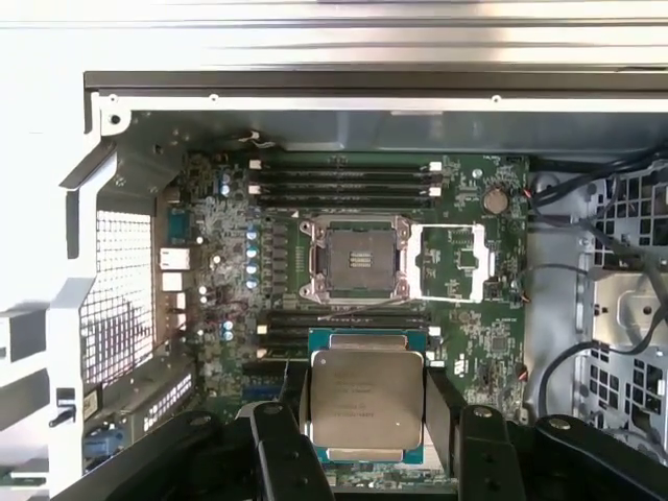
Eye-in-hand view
Query: I'm checking: point x=22, y=480 further than 20 centimeters from the camera? Reply YES or NO.
Result: YES
Query: How far do you reckon the green motherboard at x=214, y=225 is from the cpu at x=365, y=401?
Result: Looks like 24.1 centimeters.
Query: When you look at this photo, can you tell me which of the two, the green motherboard at x=214, y=225 or point x=622, y=98, is positioned farther away from the camera that took it?
Result: The green motherboard at x=214, y=225 is farther.
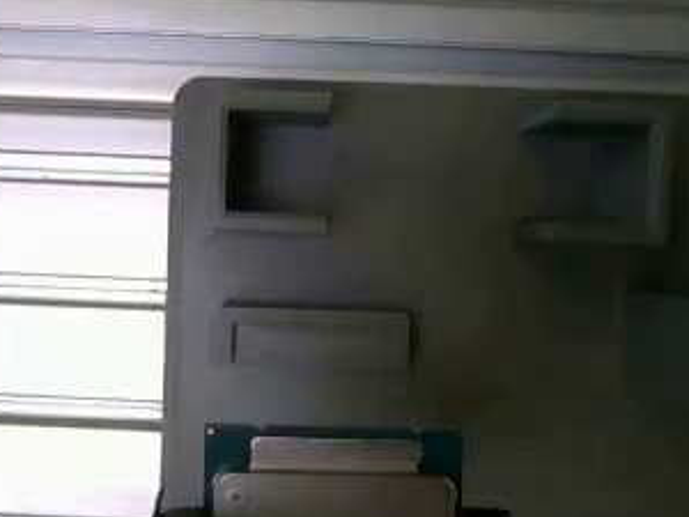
Query: I'm checking: point x=12, y=453 further than 45 centimeters from the camera? Reply YES or NO.
Result: NO
Query: How far do you reckon point x=12, y=453 is from point x=262, y=217?
Result: Looks like 12.2 centimeters.
